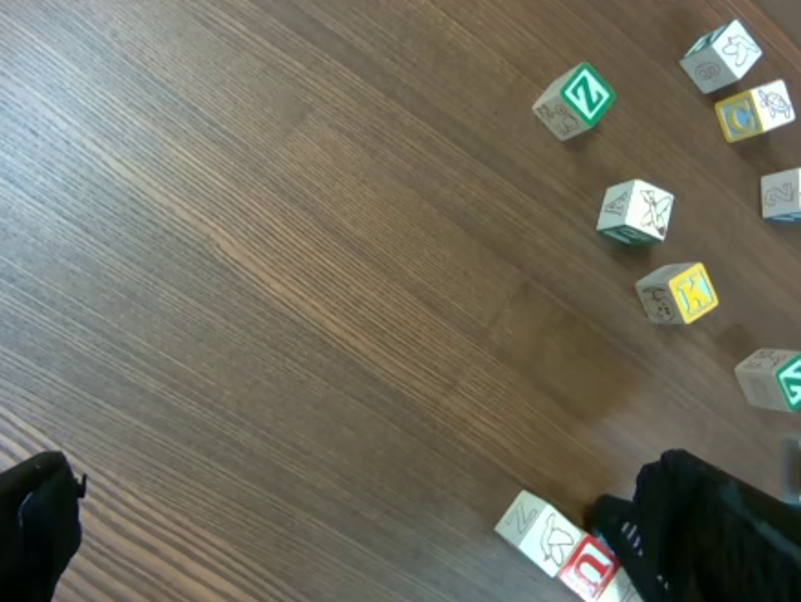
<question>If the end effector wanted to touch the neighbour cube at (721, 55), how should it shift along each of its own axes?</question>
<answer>Move 23.2 centimeters to the right, 3.1 centimeters up and 33.8 centimeters forward.</answer>
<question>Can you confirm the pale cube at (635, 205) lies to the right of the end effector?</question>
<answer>Yes.</answer>
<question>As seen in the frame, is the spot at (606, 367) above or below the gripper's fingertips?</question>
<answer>In the frame, the spot at (606, 367) is above the gripper's fingertips.</answer>
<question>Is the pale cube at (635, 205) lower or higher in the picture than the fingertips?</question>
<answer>The pale cube at (635, 205) is higher in the picture.</answer>
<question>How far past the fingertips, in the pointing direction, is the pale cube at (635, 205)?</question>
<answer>Still 26.9 centimeters.</answer>
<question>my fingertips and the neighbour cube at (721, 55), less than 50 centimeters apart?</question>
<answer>Yes.</answer>
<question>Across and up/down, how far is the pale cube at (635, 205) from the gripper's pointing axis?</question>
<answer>In the gripper's own frame, pointing the fingers straight at the pale cube at (635, 205) calls for a shift of 16.3 centimeters to the right and 4.8 centimeters down.</answer>
